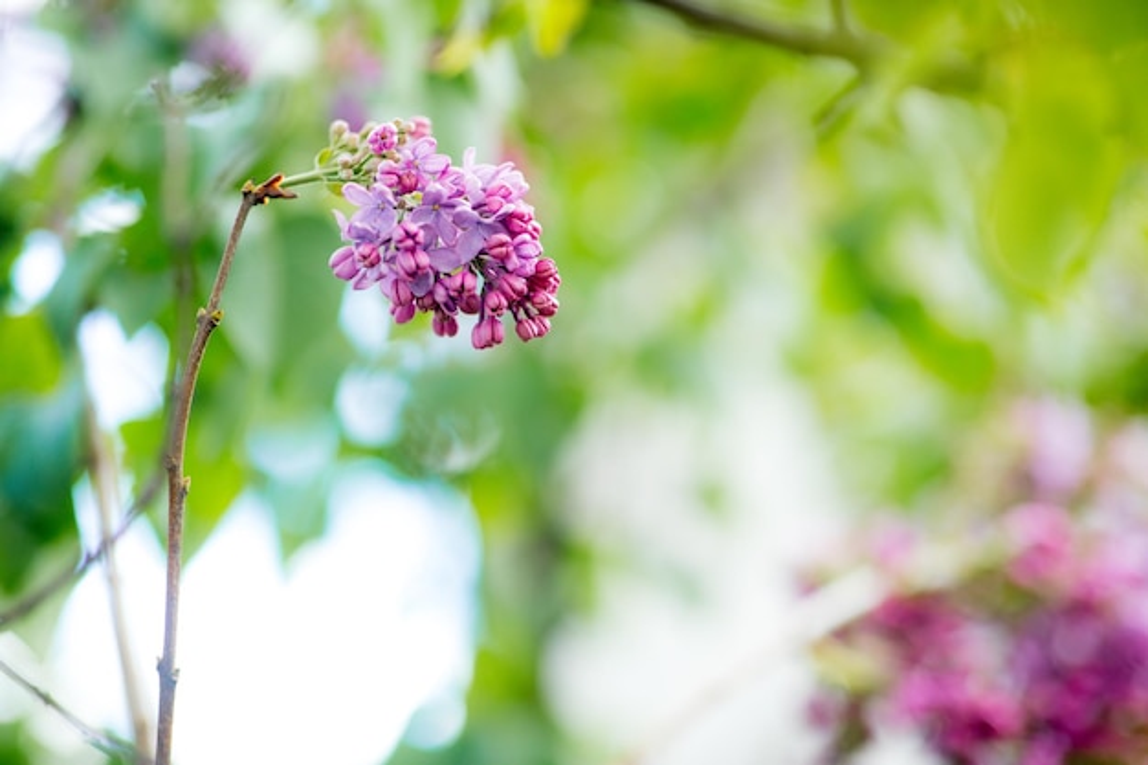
How far from the camera would you say pixel [305, 265] is, in inches? Roughly is fine. -> 26
Depth comparison between the leaf at [1053, 167] and pixel [165, 173]: which is farther? -> pixel [165, 173]
Check whether the distance from the camera to pixel [22, 441] is below 46 in. Answer yes or no. -> Yes
For the log: distance between pixel [165, 173] and the leaf at [1053, 167], in inches? Roughly is fine. -> 14
I'm wondering how far pixel [22, 441] is from pixel [305, 265]. [inches] Roughly is fine. -> 5
